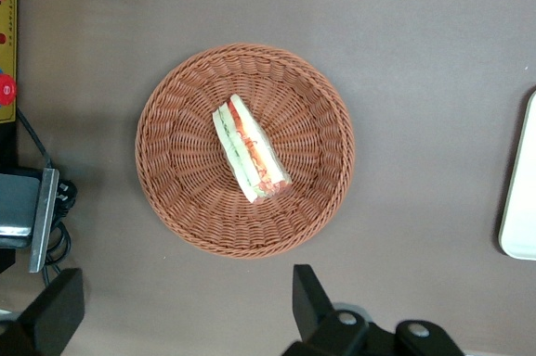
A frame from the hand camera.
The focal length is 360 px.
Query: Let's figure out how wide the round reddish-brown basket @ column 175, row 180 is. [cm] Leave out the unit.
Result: 29.2
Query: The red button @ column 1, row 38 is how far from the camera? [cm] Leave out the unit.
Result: 47.5
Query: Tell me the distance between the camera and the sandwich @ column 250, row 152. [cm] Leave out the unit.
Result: 43.6
